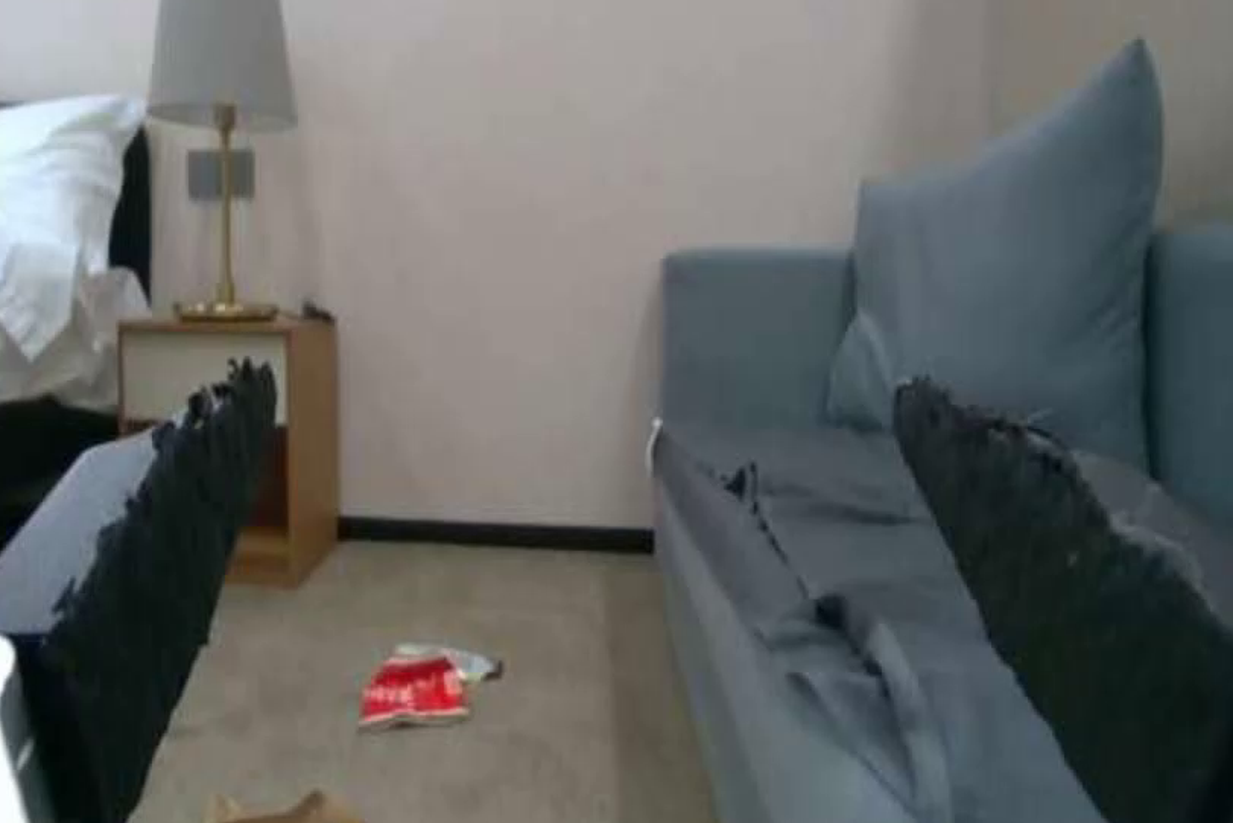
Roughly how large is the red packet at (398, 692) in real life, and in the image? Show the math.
True size ≈ 16.2 cm
Endpoints: (361, 695), (463, 688)
Size in pixels = √((463 - 361)² + (695 - 688)²) = 102 px
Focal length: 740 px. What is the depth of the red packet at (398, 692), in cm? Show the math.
Depth = focal length × true size / size in pixels = 740 × 16.2 / 102 = 117.5 cm
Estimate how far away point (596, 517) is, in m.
1.935
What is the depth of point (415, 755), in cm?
108.9
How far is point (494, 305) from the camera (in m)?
1.922
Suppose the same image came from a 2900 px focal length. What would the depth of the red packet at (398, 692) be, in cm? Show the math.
Depth = focal length × true size / size in pixels = 2900 × 16.2 / 102 = 460.6 cm
